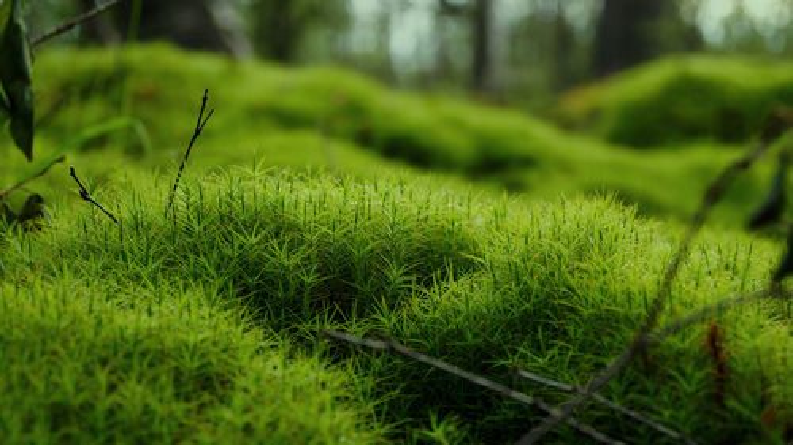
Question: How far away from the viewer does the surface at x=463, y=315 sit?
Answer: approx. 57.0 cm

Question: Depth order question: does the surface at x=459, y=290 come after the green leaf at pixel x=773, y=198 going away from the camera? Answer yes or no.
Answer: yes

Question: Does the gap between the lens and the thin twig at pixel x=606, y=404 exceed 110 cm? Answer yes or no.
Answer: no

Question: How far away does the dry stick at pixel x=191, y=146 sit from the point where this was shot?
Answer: approx. 59.8 cm

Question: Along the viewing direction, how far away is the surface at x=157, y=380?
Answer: approx. 48.1 cm

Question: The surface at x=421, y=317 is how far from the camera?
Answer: approx. 57.9 cm

